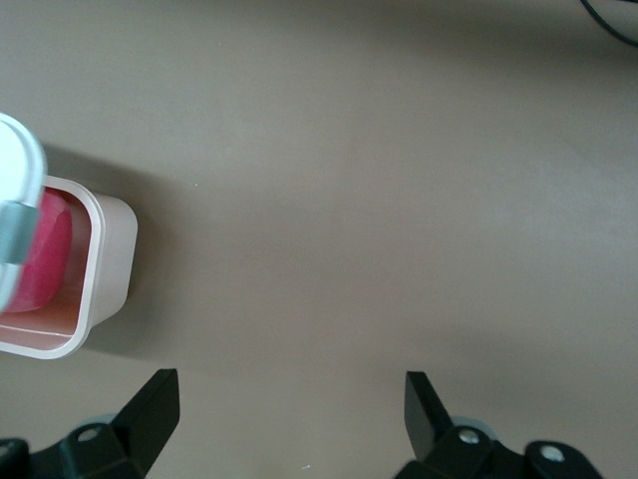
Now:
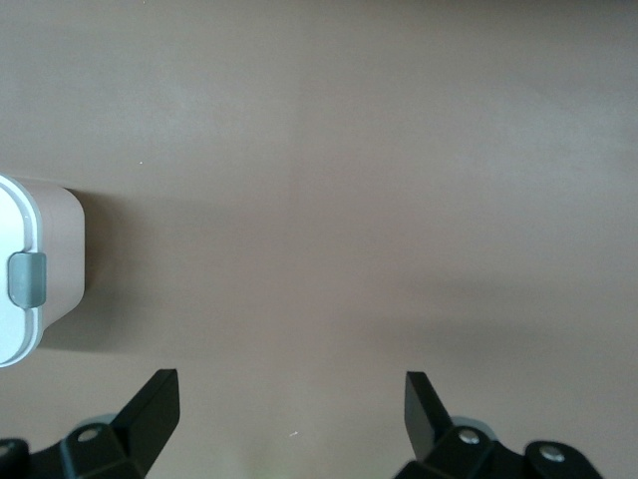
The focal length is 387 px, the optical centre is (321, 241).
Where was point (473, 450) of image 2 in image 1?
on the gripper
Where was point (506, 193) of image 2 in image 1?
[542, 249]
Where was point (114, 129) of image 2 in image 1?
[176, 152]
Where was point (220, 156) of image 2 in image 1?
[269, 186]
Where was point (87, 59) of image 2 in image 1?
[162, 88]
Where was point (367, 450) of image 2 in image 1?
out of view
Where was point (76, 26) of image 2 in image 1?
[157, 60]
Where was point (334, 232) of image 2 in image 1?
[368, 269]
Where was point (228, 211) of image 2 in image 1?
[270, 237]
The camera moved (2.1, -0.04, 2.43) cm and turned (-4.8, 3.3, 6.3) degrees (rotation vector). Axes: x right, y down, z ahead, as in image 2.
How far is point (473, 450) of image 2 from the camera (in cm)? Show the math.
In image 1: it moves with the camera, so can't triangulate
Depth ≈ 10.0 cm
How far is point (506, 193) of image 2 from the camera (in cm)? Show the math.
In image 1: (542, 249)
Lens distortion: small
With the camera's turn undone = (542, 249) rotated by (4.8, -3.3, -6.3) degrees = (512, 194)
Parallax in x = 512 - 506 = 6 px, too small to triangulate
Depth ≈ 57.8 cm
